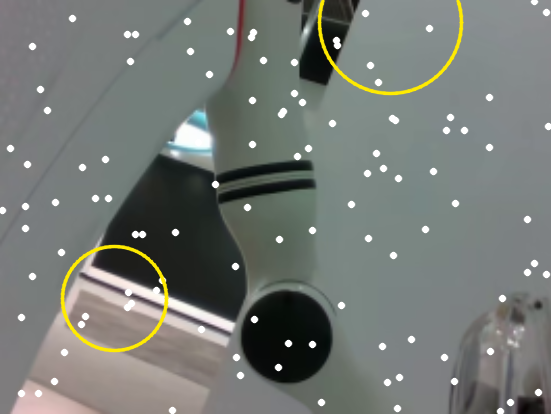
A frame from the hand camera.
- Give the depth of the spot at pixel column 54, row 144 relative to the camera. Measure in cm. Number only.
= 25.4
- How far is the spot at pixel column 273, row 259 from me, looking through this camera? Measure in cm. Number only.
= 43.7
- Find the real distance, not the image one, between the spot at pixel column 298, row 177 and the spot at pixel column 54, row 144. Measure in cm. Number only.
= 20.6
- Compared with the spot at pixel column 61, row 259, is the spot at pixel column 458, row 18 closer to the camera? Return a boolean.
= False
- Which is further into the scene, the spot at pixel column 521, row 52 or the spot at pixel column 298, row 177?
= spot at pixel column 521, row 52
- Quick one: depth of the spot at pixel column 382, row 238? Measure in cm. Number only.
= 76.2
